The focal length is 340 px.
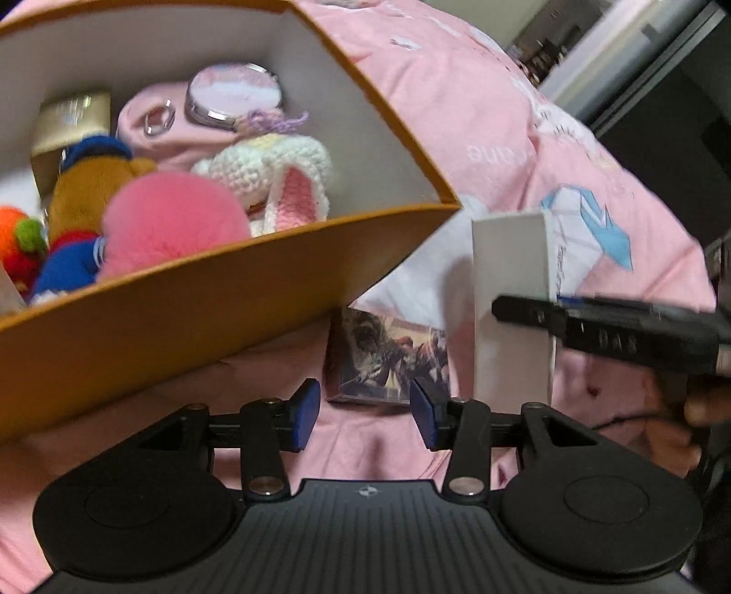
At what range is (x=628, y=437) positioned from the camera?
7.35 inches

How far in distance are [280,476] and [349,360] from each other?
0.140 meters

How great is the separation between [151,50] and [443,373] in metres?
0.318

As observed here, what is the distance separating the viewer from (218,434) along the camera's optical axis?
8.5 centimetres

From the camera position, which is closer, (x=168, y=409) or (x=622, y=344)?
(x=622, y=344)

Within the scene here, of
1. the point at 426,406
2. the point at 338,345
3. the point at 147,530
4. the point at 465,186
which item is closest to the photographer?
the point at 147,530

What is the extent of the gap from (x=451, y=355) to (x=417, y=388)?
0.463ft

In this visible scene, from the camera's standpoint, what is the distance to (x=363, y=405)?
214mm

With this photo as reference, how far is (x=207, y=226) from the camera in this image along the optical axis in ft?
0.388

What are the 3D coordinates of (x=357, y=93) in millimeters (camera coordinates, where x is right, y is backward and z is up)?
(-6, -168, 121)

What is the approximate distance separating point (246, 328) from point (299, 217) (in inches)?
2.34

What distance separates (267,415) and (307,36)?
0.763 ft

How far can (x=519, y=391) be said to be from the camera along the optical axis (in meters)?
0.208

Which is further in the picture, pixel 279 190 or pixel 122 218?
pixel 279 190

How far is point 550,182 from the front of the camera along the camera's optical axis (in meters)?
0.271

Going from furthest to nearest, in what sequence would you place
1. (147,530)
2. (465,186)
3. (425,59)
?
1. (425,59)
2. (465,186)
3. (147,530)

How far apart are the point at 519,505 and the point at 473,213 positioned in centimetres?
25.6

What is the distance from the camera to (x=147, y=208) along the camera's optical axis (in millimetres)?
108

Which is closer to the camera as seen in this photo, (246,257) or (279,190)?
(246,257)

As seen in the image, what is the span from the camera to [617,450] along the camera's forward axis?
60 millimetres

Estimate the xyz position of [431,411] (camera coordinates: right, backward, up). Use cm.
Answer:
(2.0, -10.3, -3.4)

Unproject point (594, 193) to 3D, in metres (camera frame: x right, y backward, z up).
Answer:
(0.216, -0.260, 0.106)

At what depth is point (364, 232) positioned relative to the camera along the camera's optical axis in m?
0.117
